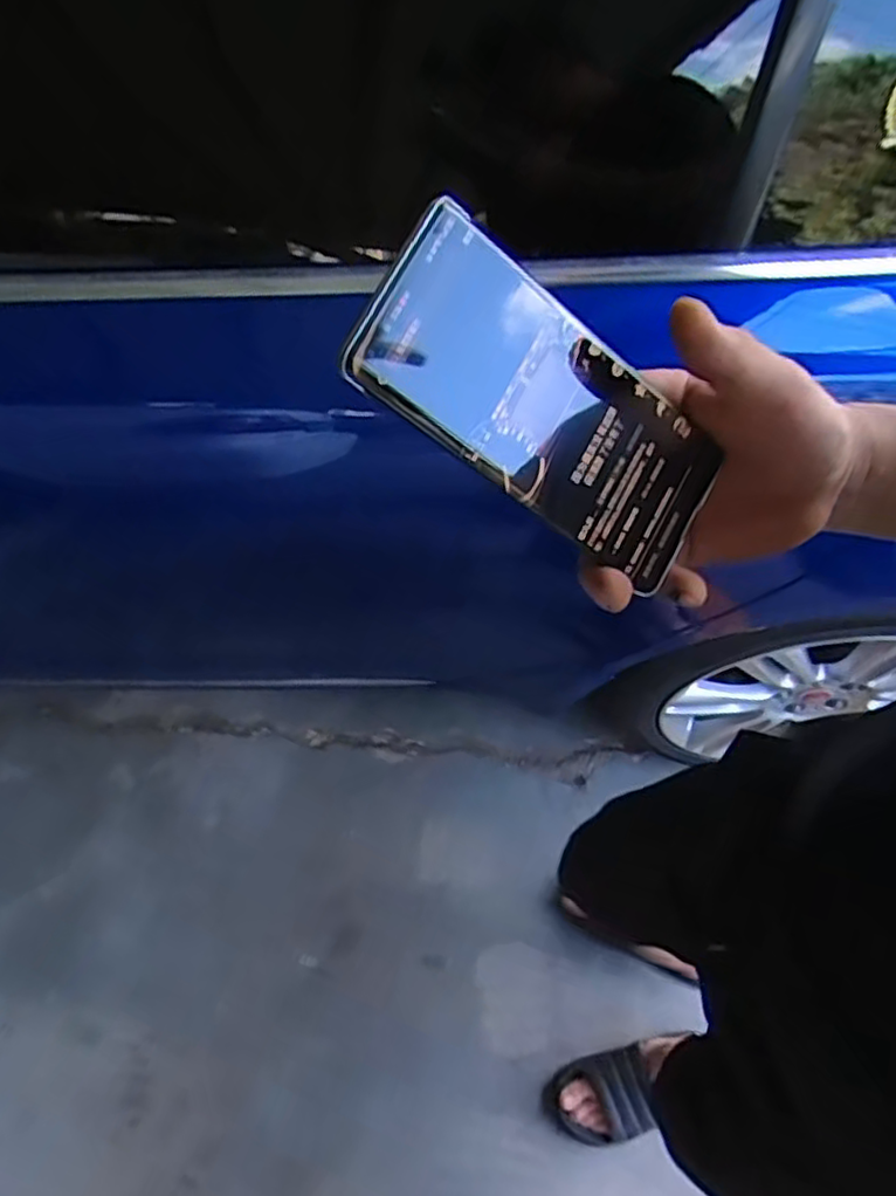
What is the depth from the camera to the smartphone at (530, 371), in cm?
30.8
